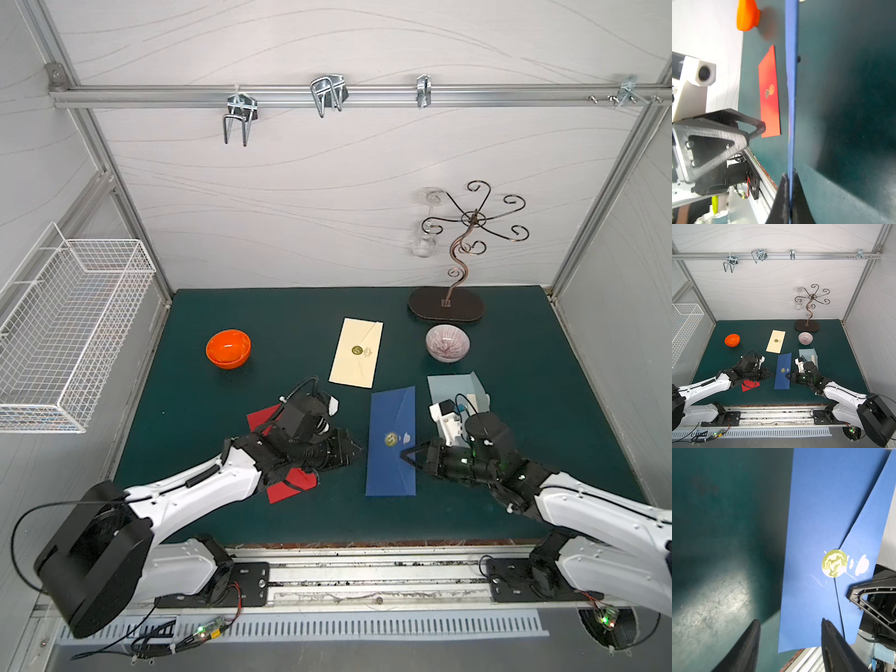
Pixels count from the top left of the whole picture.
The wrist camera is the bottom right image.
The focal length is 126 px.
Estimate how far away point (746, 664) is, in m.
0.074
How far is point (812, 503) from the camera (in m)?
0.114
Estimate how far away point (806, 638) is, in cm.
15.5
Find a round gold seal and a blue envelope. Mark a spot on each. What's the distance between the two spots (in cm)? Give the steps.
Round gold seal: at (834, 563), depth ≈ 13.9 cm
Blue envelope: at (818, 515), depth ≈ 11.9 cm
Difference in the image plane ≈ 4.9 cm
Depth difference = 13.9 − 11.9 = 2.0 cm
Straight-line distance = √(difference in the image plane² + depth difference²) = √(4.9² + 2.0²) = 5.3 cm
